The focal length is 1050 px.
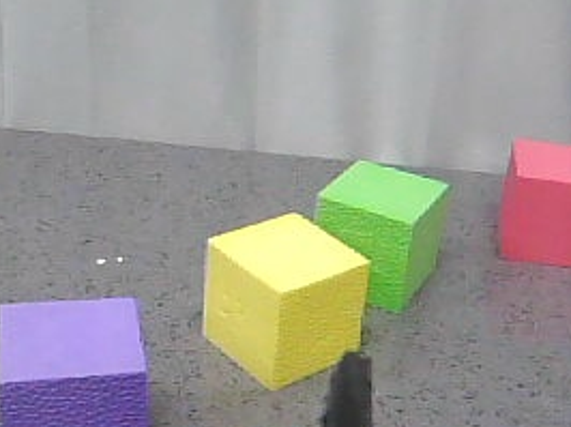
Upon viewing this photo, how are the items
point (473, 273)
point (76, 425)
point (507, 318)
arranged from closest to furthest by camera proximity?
point (76, 425)
point (507, 318)
point (473, 273)

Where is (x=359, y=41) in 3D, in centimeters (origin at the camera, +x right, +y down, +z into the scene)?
(5.3, -12.2, 75.8)

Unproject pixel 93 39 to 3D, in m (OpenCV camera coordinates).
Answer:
(-0.136, -0.123, 0.764)

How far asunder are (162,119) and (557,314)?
1.092ft

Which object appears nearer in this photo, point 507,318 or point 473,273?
point 507,318

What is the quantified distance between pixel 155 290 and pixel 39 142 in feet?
0.717

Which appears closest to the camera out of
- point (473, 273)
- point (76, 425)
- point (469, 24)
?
point (76, 425)

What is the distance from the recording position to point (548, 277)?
654 millimetres

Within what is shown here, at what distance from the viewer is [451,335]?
1.929 feet

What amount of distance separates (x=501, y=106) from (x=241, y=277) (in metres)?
0.324

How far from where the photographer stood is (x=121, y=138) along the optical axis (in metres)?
0.796

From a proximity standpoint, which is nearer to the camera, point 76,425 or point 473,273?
point 76,425

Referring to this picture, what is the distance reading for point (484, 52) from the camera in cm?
75.2

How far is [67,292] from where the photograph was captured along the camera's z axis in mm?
602

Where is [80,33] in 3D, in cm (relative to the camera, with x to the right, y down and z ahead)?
(-14.5, -12.7, 76.3)

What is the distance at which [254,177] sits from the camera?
75.7cm

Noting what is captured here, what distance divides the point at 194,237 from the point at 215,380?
0.502 ft

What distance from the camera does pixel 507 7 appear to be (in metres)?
0.736

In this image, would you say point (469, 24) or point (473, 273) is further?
point (469, 24)

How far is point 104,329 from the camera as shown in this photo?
1.525ft

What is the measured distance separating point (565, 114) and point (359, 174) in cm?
22.6

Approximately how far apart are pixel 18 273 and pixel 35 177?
0.418 ft

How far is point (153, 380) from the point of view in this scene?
0.533m
